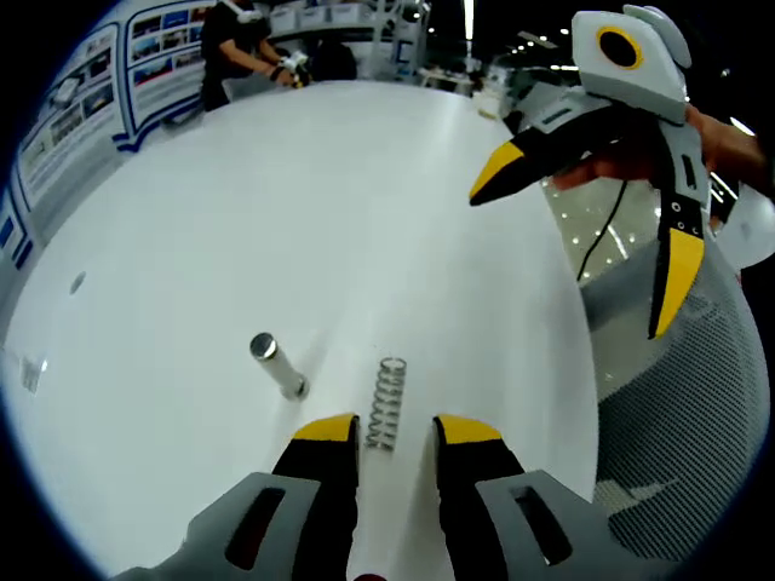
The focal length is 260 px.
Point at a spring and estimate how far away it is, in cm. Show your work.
Pixel: (388, 401)
Opposite edges: (372, 401), (401, 406)
Apparent size = √((401 - 372)² + (406 - 401)²) = 29 px
True size ≈ 1.6 cm
Distance = focal length · true size / apparent size = 260 · 1.6 / 29 = 14.3 cm
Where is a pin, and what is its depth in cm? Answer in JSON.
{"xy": [280, 367], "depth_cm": 9.9}
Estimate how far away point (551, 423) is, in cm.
13.4
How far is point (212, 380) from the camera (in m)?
0.13
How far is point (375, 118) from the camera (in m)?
0.49
